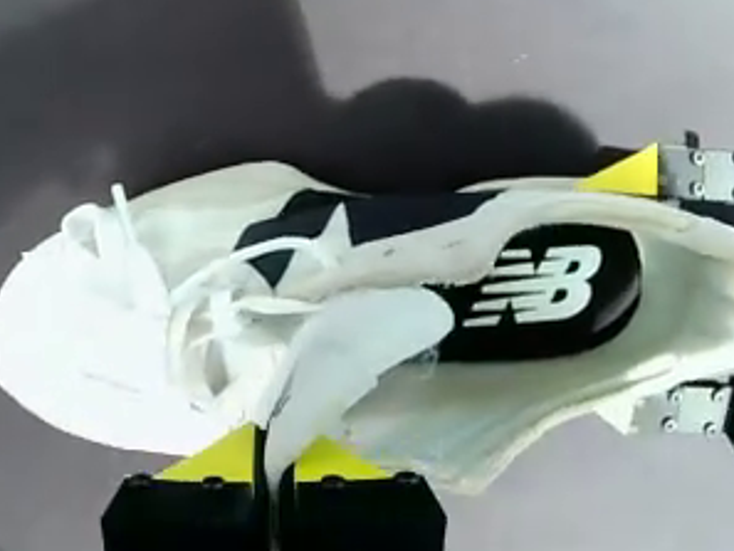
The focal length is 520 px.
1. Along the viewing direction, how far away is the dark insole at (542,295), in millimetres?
201
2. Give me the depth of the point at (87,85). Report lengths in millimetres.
206
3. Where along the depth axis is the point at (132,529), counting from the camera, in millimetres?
75
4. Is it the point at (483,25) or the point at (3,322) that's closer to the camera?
point at (3,322)
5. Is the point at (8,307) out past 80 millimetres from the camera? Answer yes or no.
Yes
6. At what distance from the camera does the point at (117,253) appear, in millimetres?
164
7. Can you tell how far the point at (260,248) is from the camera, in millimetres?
163
